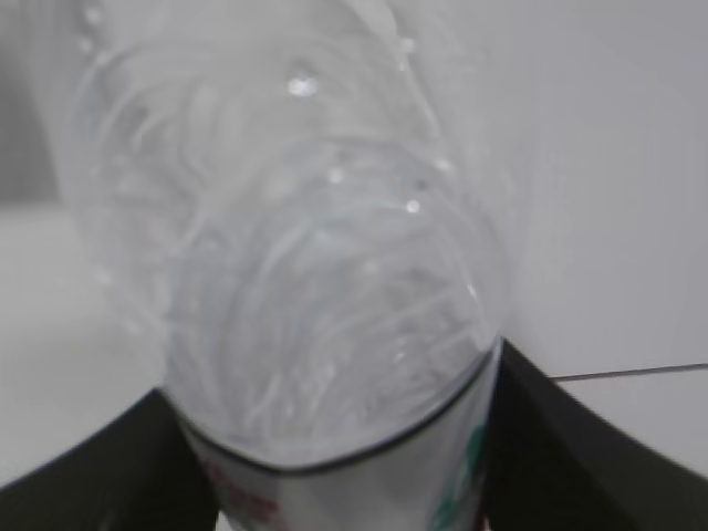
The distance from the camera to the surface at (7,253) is 20 cm.
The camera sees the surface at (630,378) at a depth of 33 cm.
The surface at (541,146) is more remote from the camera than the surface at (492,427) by 25 cm.
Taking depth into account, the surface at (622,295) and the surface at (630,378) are 5 cm apart.
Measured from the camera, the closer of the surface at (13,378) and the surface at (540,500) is the surface at (540,500).
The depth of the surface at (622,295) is 32 cm.
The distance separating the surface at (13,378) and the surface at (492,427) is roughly 17 cm.
